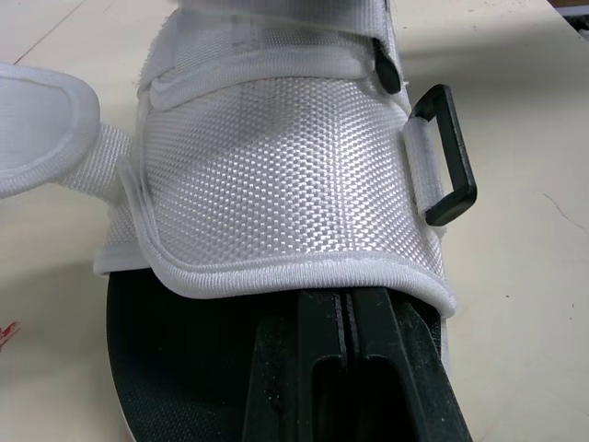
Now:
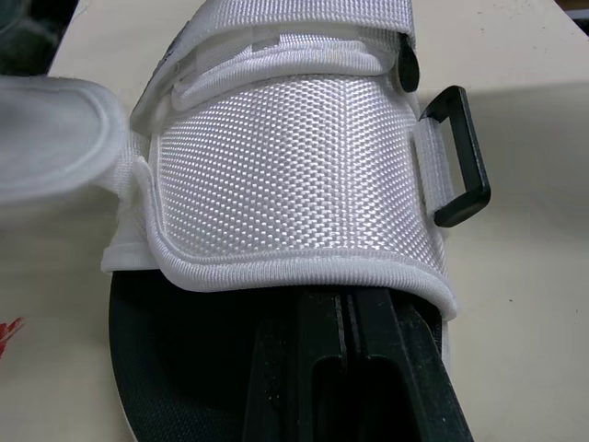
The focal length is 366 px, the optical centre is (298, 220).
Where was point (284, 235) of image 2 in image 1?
[276, 241]
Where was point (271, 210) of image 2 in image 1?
[263, 216]
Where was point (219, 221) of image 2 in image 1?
[212, 228]
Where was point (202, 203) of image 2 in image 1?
[193, 210]
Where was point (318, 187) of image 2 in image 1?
[308, 191]
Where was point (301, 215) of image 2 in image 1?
[292, 221]
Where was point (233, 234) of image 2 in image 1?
[226, 241]
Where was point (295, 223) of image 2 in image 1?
[286, 228]
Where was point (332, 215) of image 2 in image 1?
[322, 219]
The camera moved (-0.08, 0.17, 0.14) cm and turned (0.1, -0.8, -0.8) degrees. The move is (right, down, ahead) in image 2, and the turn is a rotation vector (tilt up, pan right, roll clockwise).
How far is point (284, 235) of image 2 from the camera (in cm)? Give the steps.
Match in image 1: (276, 241)
Lens distortion: small
Without the rotation = (276, 241) rotated by (-0.1, 0.8, 0.8) degrees = (281, 241)
Disparity in y = 241 − 235 = 6 px, too small to triangulate
Estimated depth ≈ 7.2 cm
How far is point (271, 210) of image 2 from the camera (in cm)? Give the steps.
Match in image 1: (263, 216)
Lens distortion: small
Without the rotation = (263, 216) rotated by (-0.1, 0.8, 0.8) degrees = (268, 216)
Disparity in y = 216 − 210 = 6 px, too small to triangulate
Estimated depth ≈ 7.7 cm
